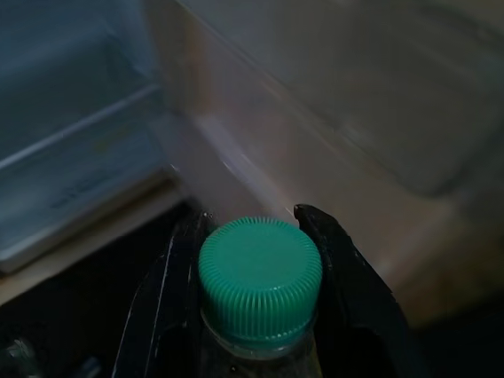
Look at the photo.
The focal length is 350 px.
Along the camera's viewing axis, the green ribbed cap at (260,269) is 7.3 cm out.
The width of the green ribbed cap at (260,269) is 2.4 cm.
